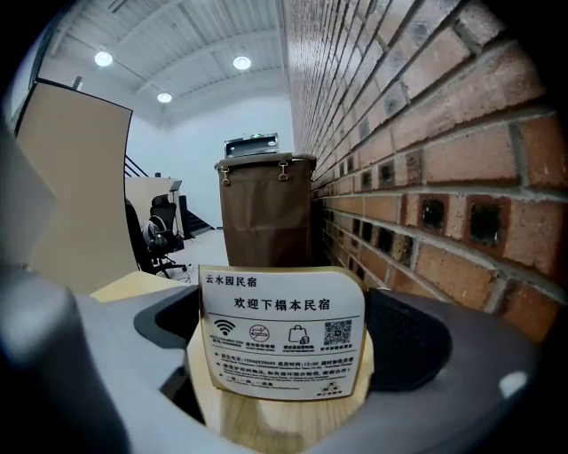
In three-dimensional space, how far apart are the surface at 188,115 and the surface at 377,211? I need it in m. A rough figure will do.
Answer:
7.0 m.
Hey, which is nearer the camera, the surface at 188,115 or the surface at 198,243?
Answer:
The surface at 198,243.
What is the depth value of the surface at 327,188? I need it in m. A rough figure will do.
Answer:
0.6 m.
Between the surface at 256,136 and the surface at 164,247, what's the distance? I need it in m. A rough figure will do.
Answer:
4.3 m.
